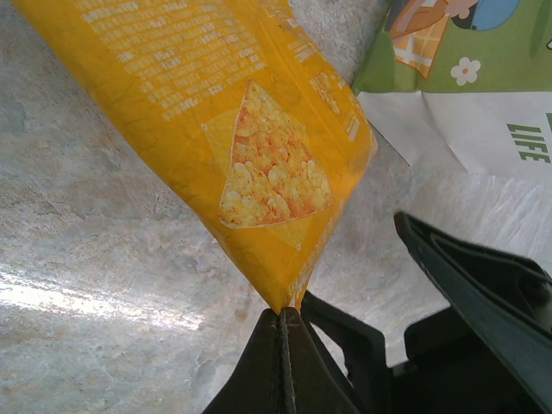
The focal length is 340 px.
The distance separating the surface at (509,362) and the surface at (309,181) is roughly 8.4 cm.
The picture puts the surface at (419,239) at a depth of 10.9 cm.
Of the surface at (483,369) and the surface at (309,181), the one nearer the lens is the surface at (309,181).
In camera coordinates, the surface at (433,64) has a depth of 18.3 cm.
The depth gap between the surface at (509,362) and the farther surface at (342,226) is 16.4 cm.
